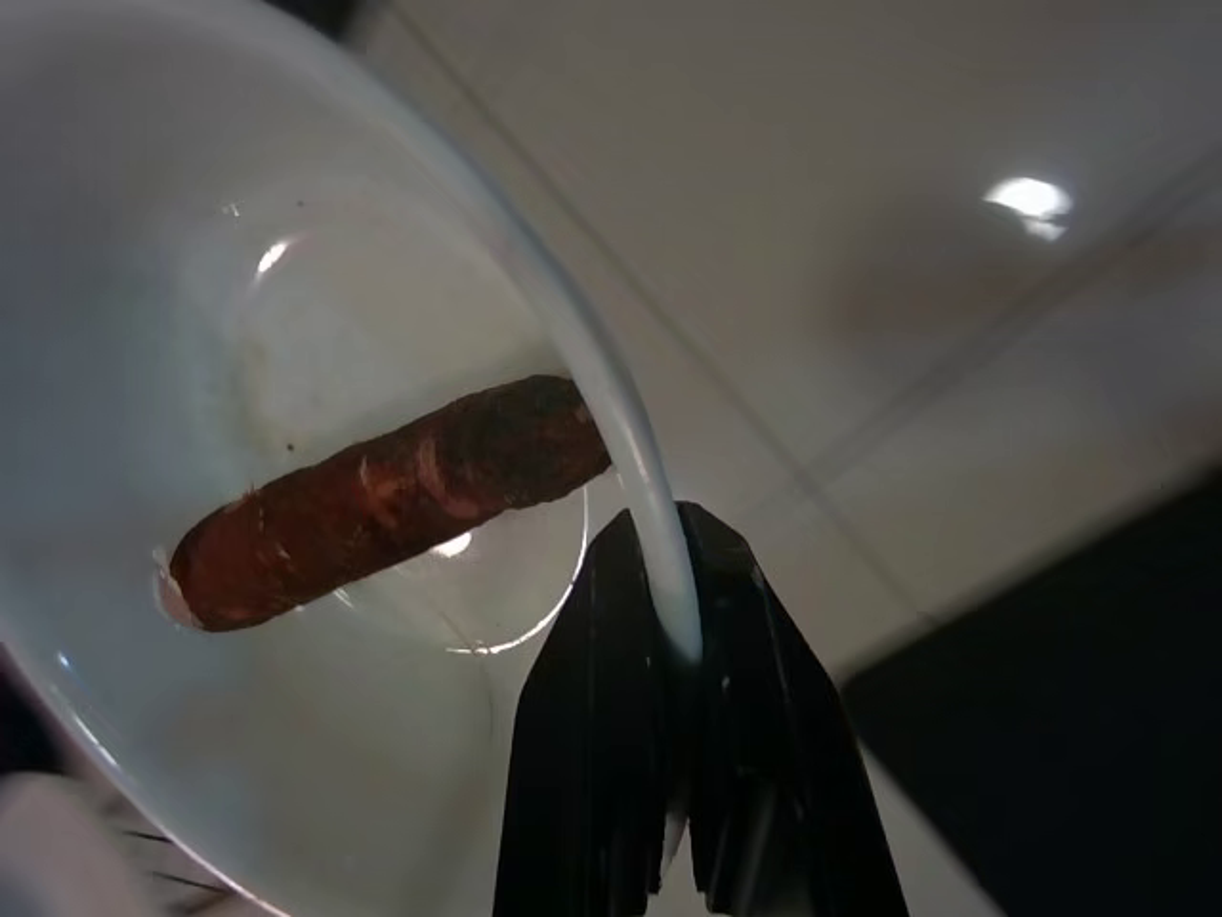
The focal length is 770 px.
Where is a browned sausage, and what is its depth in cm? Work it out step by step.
Location: (382, 501)
Edge pixels: (352, 448), (400, 562)
Apparent size = √((400 - 352)² + (562 - 448)²) = 124 px
Actual size ≈ 2.0 cm
Distance from the camera = focal length · actual size / apparent size = 770 · 2.0 / 124 = 12.4 cm
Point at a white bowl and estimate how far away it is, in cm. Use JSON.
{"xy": [285, 285], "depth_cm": 13.6}
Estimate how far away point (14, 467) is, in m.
0.147
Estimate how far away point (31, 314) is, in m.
0.137
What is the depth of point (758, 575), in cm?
7.7
